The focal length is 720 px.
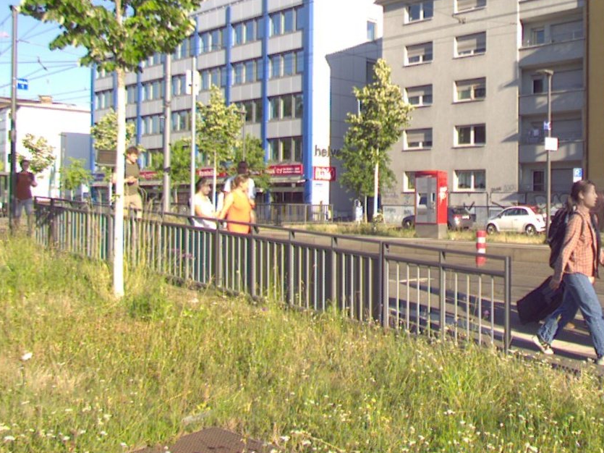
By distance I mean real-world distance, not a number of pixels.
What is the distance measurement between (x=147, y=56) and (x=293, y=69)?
161 feet

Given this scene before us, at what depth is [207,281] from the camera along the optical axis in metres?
9.23

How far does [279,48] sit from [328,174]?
1050 centimetres

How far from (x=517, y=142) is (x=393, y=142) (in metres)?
18.2

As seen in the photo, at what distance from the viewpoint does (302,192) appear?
56007mm

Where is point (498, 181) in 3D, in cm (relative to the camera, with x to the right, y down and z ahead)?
(1174, -259, 4180)

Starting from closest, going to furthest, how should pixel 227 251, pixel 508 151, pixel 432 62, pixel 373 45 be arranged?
pixel 227 251
pixel 508 151
pixel 432 62
pixel 373 45

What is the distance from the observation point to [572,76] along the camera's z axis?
39382 mm

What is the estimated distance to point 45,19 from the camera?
24.1 feet

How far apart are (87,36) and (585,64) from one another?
1387 inches

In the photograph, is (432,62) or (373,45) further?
(373,45)

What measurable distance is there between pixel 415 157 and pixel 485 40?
868 centimetres

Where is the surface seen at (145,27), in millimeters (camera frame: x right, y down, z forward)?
(-1827, -2280, 8678)

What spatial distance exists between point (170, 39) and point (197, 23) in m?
0.36

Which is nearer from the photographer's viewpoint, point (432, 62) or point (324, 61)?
point (432, 62)

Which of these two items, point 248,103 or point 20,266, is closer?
point 20,266

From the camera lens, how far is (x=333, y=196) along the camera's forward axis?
185ft

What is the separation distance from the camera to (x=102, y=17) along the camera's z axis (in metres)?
7.80

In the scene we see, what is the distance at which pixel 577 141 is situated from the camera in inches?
1549

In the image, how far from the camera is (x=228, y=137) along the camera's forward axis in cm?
3248

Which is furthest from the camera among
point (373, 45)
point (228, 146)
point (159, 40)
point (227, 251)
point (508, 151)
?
point (373, 45)

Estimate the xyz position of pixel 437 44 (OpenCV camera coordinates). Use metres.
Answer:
(8.71, -11.35, 45.18)

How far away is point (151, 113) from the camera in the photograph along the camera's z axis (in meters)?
72.4
